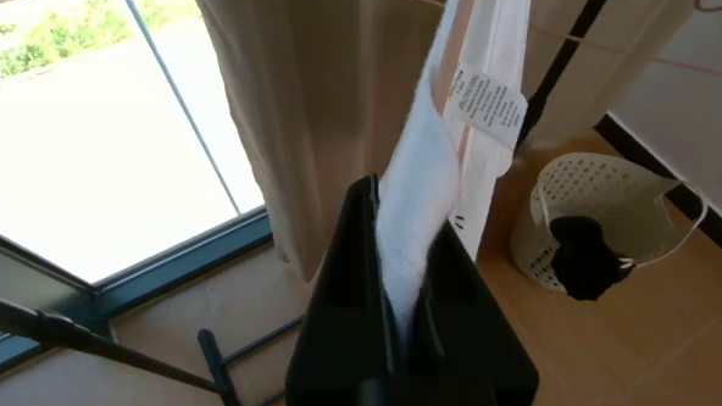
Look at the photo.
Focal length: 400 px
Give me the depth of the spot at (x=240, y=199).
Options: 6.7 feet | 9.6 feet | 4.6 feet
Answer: 4.6 feet
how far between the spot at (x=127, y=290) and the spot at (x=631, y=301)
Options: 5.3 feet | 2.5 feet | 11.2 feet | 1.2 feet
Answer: 5.3 feet
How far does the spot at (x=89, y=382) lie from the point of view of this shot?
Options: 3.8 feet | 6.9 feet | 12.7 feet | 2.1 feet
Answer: 3.8 feet
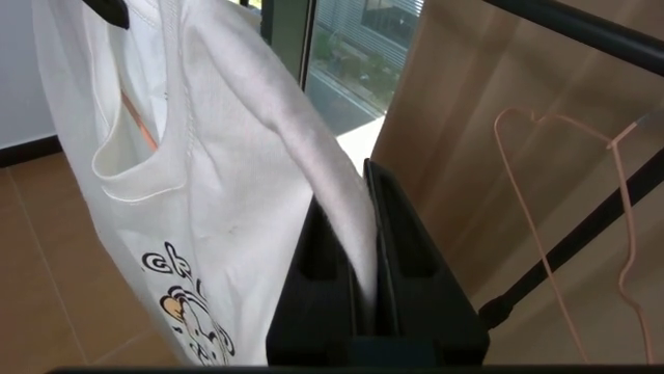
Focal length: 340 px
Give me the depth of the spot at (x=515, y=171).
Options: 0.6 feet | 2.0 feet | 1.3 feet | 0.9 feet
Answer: 2.0 feet
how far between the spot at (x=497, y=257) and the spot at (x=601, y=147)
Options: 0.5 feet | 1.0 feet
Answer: 1.0 feet
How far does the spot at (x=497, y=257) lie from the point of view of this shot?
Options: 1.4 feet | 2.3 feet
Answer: 2.3 feet
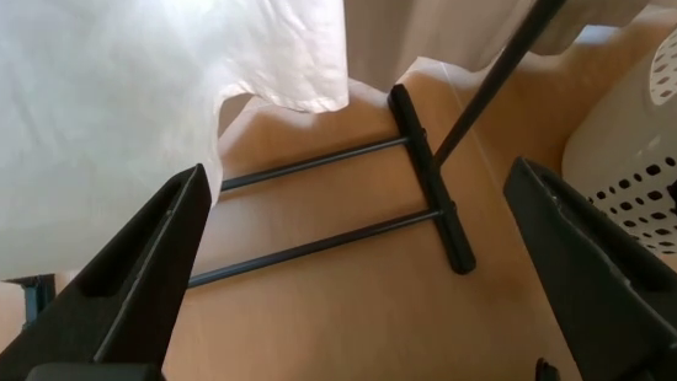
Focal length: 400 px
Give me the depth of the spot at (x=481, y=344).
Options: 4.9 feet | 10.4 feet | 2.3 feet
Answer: 2.3 feet
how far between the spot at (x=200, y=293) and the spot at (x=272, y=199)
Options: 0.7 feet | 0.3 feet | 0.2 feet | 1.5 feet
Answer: 0.7 feet
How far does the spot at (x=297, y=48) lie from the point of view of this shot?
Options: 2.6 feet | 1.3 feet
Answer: 1.3 feet
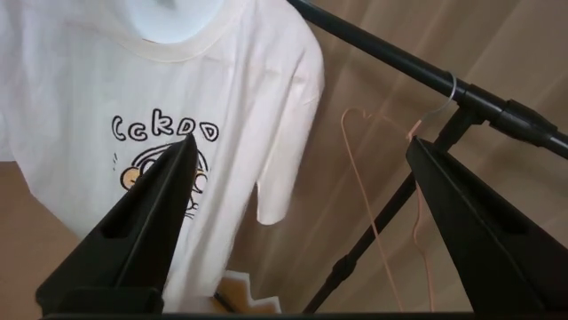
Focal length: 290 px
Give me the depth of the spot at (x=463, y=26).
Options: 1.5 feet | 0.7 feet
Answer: 1.5 feet
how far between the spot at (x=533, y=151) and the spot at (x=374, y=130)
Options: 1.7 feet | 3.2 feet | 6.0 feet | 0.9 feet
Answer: 0.9 feet
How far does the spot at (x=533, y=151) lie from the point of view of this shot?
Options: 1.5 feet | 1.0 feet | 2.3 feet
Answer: 1.5 feet
